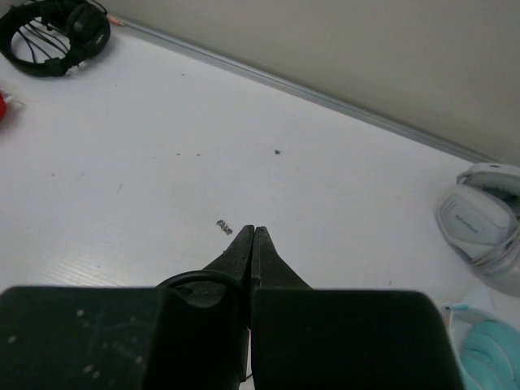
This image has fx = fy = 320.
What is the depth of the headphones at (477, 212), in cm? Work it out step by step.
Real span ~ 16.3 cm
Edge pixels: (477, 163), (477, 269)
Span in the image = 269 - 163 = 106 px
Depth = focal length * real span / span in the image = 320 * 16.3 / 106 = 49.2 cm
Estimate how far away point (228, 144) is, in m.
0.559
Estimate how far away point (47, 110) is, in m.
0.542
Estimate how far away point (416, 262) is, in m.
0.497
